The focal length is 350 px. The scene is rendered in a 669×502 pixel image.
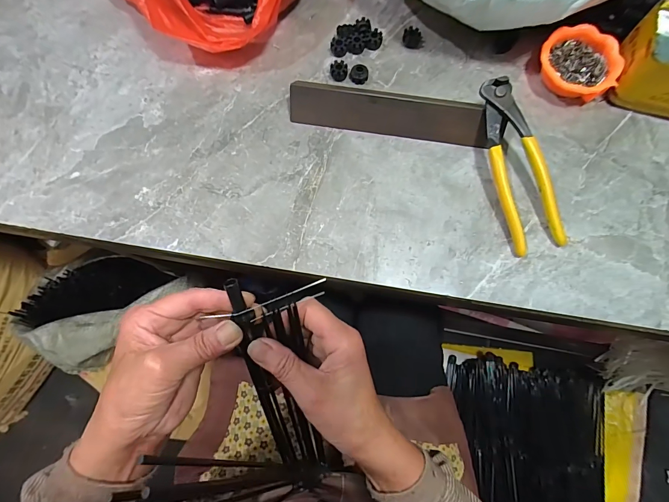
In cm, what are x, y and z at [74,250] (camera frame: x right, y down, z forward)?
(-55.2, -0.2, 74.7)

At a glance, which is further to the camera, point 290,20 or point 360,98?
point 290,20

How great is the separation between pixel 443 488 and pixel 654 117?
43.5 centimetres

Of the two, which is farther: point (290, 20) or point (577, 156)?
point (290, 20)

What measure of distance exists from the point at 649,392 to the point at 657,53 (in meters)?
0.995

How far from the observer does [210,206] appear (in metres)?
0.354

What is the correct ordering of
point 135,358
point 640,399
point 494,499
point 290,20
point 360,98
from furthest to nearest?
point 640,399
point 494,499
point 290,20
point 360,98
point 135,358

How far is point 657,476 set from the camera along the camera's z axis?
96.1 centimetres

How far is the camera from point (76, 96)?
1.285 feet

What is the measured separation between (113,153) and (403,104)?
0.309 m

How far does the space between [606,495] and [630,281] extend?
3.392ft

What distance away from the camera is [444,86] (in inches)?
15.19

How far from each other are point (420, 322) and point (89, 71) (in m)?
0.515

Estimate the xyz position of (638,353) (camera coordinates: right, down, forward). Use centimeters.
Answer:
(71.5, 24.0, 83.0)

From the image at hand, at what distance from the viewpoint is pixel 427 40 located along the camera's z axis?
1.320ft

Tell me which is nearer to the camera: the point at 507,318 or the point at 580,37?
the point at 580,37

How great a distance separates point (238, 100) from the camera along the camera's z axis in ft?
1.262

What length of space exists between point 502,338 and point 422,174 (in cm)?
91.5

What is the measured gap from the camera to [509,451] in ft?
3.039

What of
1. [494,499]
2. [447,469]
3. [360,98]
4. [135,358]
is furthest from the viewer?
[494,499]

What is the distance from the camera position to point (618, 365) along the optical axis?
90.9 centimetres

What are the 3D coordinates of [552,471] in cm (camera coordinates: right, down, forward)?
(56.4, 57.0, 91.1)

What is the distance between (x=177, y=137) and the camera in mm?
374
